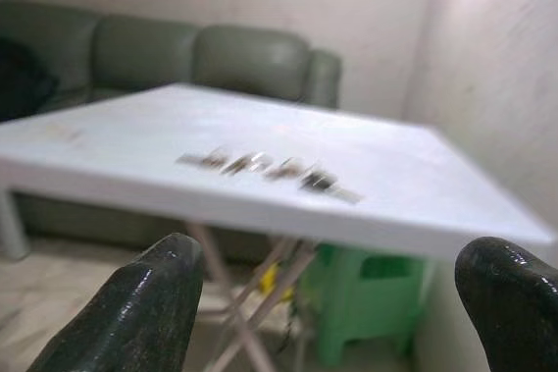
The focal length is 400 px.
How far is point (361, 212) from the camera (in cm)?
46.0
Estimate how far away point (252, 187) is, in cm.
48.4
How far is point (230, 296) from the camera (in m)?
0.747
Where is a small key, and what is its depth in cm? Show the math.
Pixel: (320, 182)
Opposite edges: (305, 177), (358, 194)
Size in the image = √((358 − 305)² + (194 − 177)²) = 56 px
Physical size ≈ 7.2 cm
Distance from the camera = focal length × physical size / size in the image = 400 × 7.2 / 56 = 51.4 cm
